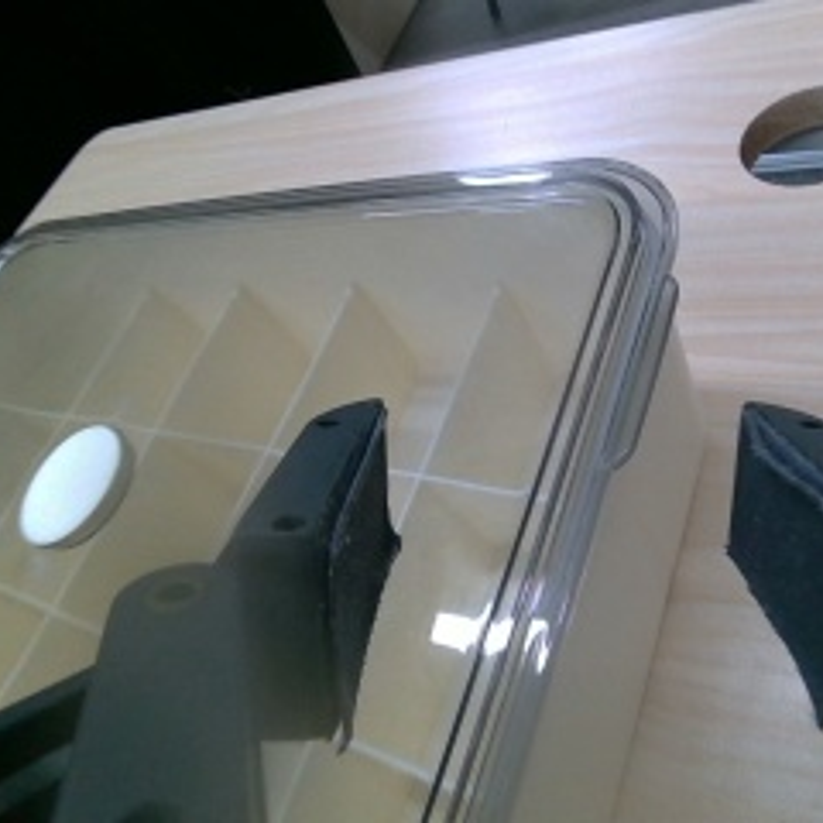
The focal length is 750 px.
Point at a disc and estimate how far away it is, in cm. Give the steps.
Pixel: (73, 485)
Edges: (25, 540), (125, 440)
Span in pixels = sqrt((125 - 25)^2 + (540 - 440)^2) = 141 px
True span: about 3.5 cm
Depth = focal length * true span / span in pixels = 750 * 3.5 / 141 = 18.6 cm
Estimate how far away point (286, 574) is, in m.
0.070
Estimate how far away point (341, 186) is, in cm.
22.5
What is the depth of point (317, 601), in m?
0.072
